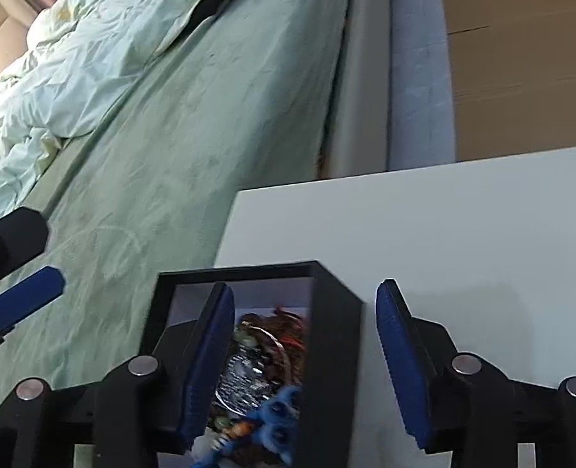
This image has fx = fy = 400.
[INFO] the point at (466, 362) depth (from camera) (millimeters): 76
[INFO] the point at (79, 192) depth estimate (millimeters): 505
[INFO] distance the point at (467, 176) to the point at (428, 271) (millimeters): 62
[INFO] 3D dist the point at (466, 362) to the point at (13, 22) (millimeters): 2639
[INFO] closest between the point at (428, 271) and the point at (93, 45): point at (428, 271)
